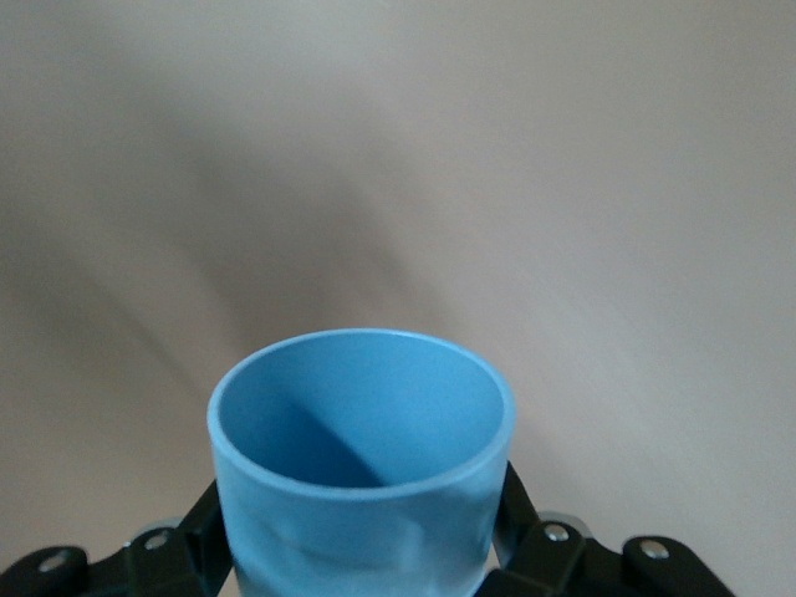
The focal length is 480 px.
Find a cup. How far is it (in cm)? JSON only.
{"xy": [361, 440], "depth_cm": 16.4}
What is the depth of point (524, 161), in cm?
26.1
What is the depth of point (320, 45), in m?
0.263
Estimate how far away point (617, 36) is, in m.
0.248
